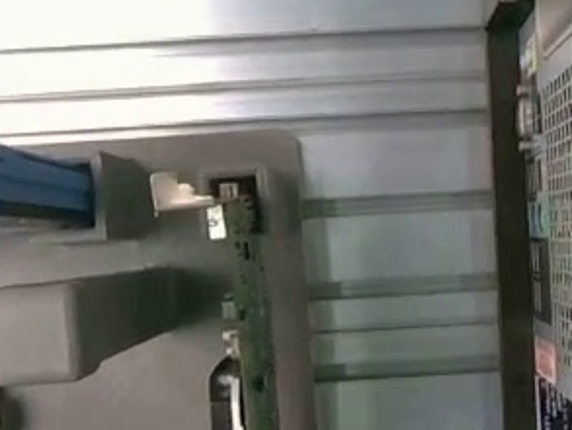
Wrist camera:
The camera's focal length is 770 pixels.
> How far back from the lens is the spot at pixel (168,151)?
378 millimeters
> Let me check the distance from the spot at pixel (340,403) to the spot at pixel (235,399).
90 millimeters
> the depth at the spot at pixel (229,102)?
378 millimeters
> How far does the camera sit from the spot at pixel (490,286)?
360 millimeters
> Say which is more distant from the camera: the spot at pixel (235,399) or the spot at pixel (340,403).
the spot at pixel (340,403)
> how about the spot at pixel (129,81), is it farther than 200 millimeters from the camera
yes
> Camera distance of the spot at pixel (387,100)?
369 millimeters
